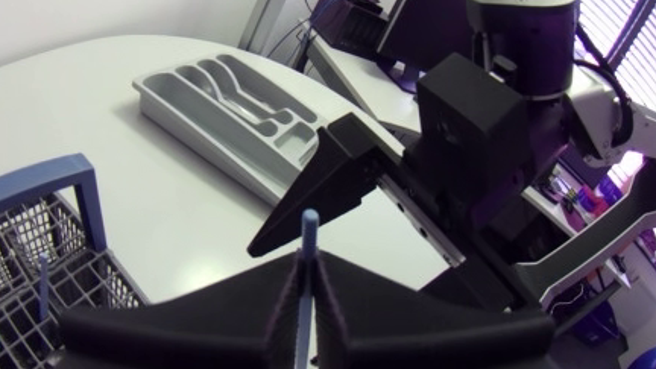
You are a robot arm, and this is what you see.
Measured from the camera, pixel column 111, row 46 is 609 mm away.
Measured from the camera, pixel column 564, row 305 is 1373 mm away.
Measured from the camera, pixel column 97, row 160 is 403 mm away.
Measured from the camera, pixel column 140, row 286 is 322 mm away.
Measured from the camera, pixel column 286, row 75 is 895 mm away.
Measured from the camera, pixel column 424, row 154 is 165 mm away.
